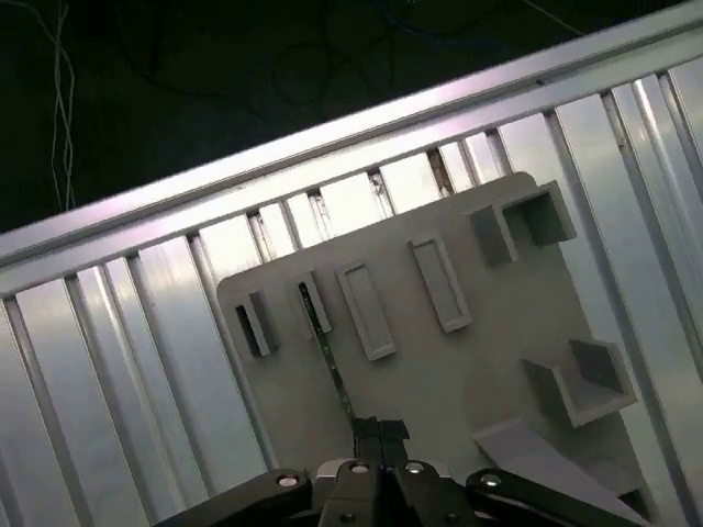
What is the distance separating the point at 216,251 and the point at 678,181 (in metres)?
0.30

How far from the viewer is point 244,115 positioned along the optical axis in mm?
1114

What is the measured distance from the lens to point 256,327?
0.24 metres

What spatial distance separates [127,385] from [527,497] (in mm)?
246

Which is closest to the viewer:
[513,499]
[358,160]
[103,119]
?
[513,499]

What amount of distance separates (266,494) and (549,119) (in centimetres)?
27.8

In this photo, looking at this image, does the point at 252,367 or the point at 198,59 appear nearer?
the point at 252,367

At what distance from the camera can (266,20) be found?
1.12m

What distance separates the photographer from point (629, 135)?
10.97 inches

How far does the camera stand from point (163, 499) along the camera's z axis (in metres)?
0.27

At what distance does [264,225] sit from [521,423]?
198mm

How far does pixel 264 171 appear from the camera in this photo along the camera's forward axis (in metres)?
0.28

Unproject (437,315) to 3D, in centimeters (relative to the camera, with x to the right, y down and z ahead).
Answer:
(5.2, 2.7, 25.9)

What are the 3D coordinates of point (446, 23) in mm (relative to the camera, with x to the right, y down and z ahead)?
(253, -644, 1128)

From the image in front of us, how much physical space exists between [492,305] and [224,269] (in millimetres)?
167

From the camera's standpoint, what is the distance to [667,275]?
0.28 meters

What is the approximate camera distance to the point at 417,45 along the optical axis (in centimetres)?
112.5

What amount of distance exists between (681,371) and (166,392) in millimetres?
326

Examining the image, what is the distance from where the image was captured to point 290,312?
26.3cm

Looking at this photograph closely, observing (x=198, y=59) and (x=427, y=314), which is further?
(x=198, y=59)

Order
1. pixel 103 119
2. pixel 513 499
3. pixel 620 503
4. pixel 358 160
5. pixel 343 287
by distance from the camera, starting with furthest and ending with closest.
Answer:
pixel 103 119 → pixel 358 160 → pixel 343 287 → pixel 620 503 → pixel 513 499

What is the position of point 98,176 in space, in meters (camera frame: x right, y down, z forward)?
(-0.644, -0.241, 1.106)

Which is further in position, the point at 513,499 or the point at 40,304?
the point at 40,304
